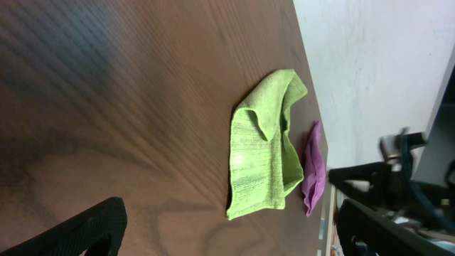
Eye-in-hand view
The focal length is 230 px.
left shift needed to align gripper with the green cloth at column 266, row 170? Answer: no
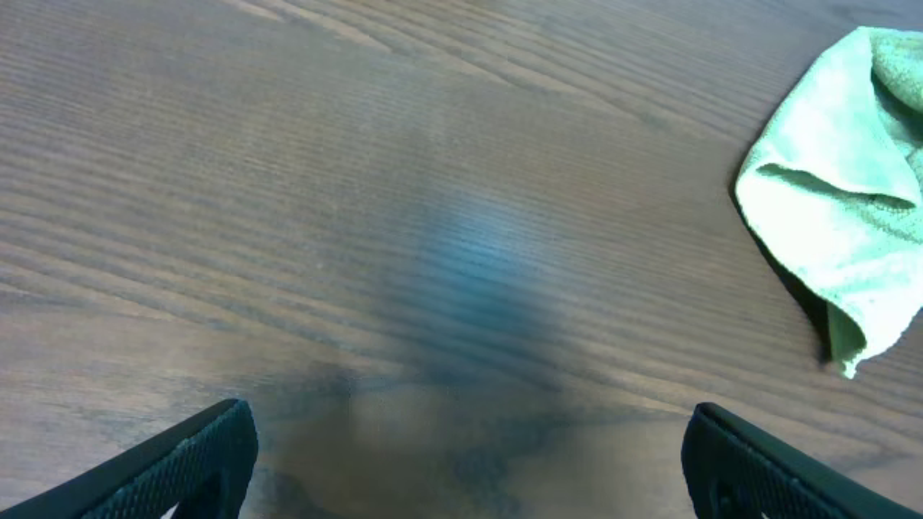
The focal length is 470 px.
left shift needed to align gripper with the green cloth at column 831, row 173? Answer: no
